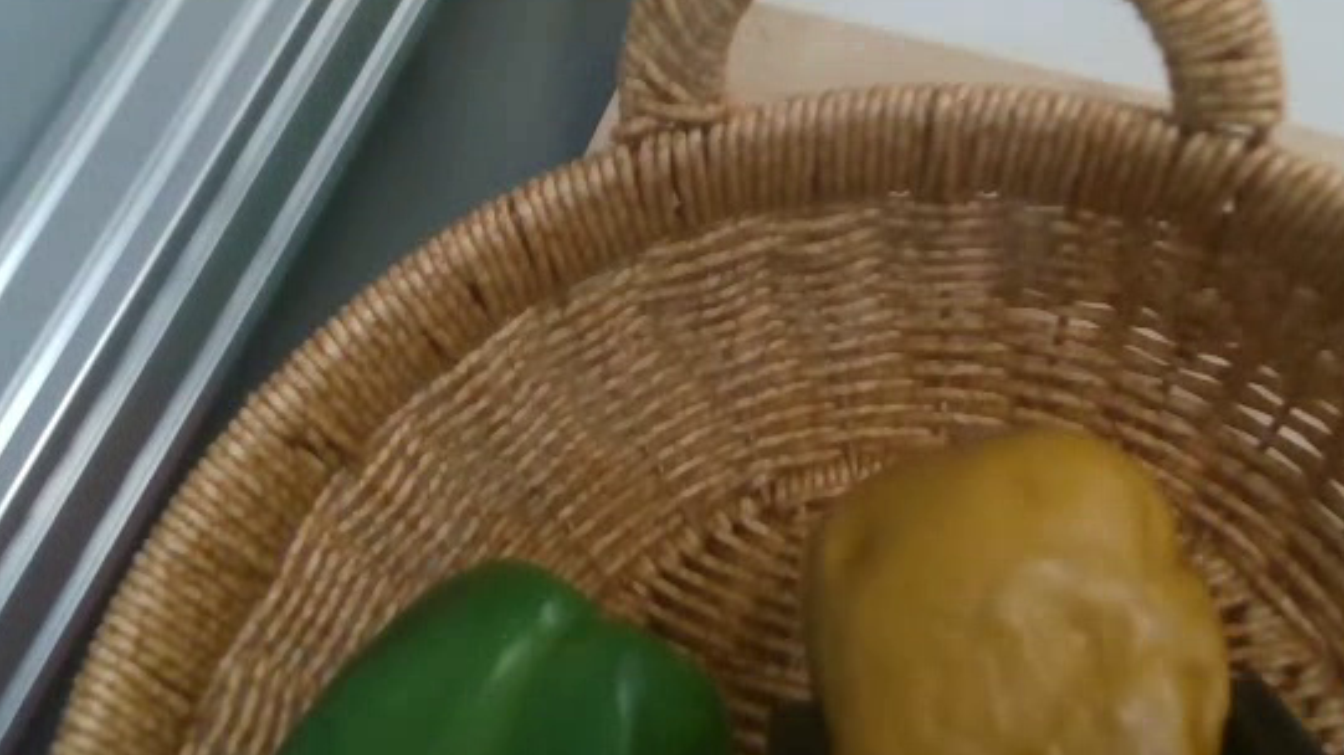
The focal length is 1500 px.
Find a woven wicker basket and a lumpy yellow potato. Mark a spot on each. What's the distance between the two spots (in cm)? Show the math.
Woven wicker basket: pixel (994, 244), depth: about 27.4 cm
Lumpy yellow potato: pixel (1019, 669), depth: about 16.1 cm
Gap across the image: about 6.8 cm
Depth gap = 27.4 - 16.1 = 11.3 cm
Distance = sqrt(gap across the image^2 + depth gap^2) = sqrt(6.8^2 + 11.3^2) = 13.2 cm
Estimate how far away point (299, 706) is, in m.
0.268
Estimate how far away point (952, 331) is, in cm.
29.0
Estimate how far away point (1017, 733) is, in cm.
15.9
